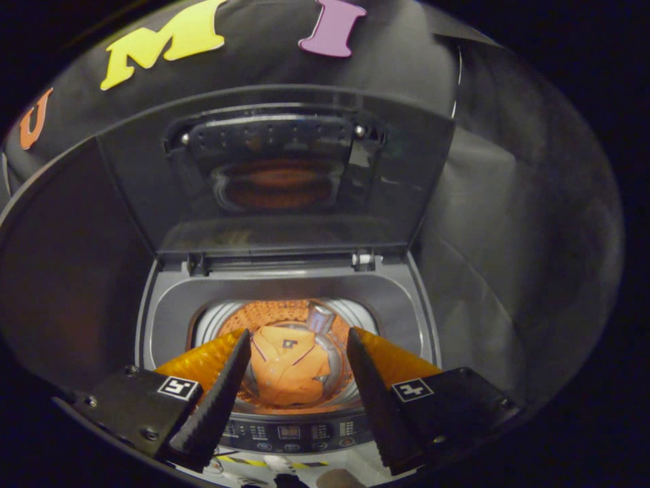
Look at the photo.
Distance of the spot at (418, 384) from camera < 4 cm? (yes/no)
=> no
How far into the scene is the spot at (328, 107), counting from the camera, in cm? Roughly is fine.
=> 15 cm
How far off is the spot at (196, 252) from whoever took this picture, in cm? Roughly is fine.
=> 26 cm
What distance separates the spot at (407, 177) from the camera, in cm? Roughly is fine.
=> 22 cm
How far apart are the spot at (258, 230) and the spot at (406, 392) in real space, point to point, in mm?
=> 234 mm
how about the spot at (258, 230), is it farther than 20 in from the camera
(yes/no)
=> no
